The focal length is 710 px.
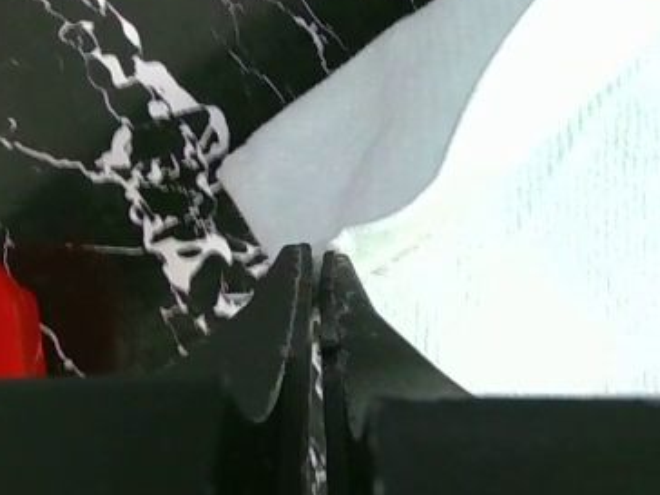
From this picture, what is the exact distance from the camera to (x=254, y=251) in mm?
289

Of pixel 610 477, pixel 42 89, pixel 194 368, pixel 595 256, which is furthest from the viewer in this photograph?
pixel 595 256

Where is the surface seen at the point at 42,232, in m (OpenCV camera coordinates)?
(-0.114, -0.006, 0.281)

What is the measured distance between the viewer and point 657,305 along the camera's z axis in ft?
1.00

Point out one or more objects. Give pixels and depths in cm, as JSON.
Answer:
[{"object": "white towel", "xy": [617, 158], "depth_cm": 29.6}]

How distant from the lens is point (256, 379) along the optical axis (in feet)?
0.27

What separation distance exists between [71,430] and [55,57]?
27.6cm

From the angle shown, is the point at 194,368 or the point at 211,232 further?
the point at 211,232

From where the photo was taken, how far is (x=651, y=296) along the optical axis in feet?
0.99

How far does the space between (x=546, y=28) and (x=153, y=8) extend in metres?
0.17

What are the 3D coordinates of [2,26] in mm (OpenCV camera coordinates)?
(-131, -89, 274)

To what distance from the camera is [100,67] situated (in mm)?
279

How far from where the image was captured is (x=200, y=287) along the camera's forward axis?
288 mm

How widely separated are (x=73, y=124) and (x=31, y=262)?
0.188 ft

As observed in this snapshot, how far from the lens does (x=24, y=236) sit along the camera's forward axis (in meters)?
0.28

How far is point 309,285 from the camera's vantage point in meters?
0.12

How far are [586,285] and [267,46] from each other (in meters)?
0.17

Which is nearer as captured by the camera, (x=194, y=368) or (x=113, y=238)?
(x=194, y=368)
